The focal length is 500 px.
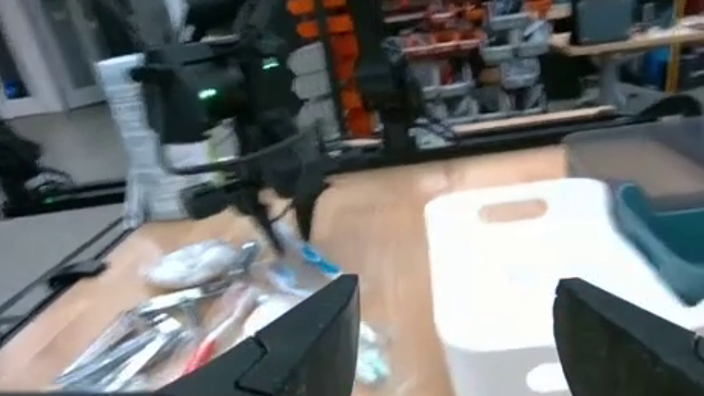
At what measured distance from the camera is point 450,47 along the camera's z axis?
2.392m

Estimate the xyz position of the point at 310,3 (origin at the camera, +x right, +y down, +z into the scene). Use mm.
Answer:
(-226, -1093, 2837)

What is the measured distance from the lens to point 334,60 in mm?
2907

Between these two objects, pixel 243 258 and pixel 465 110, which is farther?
pixel 465 110

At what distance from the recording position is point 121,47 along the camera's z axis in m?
0.728

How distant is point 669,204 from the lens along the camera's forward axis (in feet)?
1.187

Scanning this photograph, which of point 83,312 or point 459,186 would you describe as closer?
point 83,312

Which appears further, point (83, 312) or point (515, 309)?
point (83, 312)

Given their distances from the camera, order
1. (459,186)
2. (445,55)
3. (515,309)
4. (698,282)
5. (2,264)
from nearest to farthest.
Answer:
(698,282), (515,309), (459,186), (445,55), (2,264)

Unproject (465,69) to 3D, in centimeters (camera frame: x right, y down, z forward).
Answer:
(57.3, -64.5, 243.5)

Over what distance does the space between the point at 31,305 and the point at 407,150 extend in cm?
50.3

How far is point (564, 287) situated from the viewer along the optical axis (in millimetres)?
92

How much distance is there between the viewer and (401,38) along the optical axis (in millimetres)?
2439

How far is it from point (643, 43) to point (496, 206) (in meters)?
2.238

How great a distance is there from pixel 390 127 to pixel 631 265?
479 mm

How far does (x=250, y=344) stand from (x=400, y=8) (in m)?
2.564

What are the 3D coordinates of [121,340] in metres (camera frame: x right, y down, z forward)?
(-0.193, 0.120, 0.433)

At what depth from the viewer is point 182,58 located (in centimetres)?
40.5

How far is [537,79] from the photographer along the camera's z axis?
2356 mm

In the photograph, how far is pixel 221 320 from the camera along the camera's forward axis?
1.419 feet

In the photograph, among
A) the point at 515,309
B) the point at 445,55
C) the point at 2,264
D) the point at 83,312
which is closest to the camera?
the point at 515,309

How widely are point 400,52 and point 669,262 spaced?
0.500 metres

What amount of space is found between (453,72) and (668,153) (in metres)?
2.003
